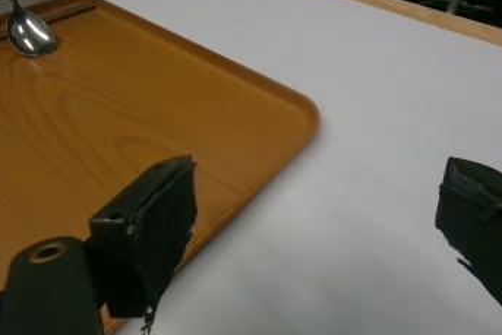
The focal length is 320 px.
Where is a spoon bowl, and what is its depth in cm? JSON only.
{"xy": [28, 34], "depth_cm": 31.4}
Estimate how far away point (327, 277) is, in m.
0.178
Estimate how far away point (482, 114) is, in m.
0.276
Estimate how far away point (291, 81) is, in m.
0.300
